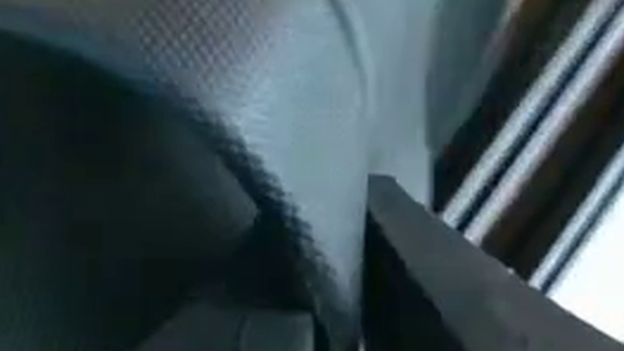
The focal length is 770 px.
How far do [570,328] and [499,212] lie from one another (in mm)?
174

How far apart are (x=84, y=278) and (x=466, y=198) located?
11.9cm

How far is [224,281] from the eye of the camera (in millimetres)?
75

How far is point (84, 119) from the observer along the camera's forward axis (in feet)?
0.453

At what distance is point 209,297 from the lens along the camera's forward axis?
0.071 meters

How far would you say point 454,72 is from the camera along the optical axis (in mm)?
203

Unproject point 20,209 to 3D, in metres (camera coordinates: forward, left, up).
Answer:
(0.140, 0.053, -0.006)

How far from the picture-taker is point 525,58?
0.223 m

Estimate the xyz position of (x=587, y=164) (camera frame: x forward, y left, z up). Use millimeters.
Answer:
(256, -88, 4)

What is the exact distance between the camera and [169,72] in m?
0.071

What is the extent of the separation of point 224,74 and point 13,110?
7.4 cm

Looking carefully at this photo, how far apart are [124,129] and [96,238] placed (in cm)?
2.1

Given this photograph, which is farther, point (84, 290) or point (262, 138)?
point (84, 290)

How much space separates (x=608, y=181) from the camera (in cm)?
25.9

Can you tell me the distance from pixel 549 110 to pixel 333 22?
15.1 cm

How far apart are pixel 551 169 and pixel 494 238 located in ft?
0.093

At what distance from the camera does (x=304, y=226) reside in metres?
0.074

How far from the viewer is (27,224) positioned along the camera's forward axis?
140 millimetres

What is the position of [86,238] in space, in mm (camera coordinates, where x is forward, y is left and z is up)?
(143, 42, -11)
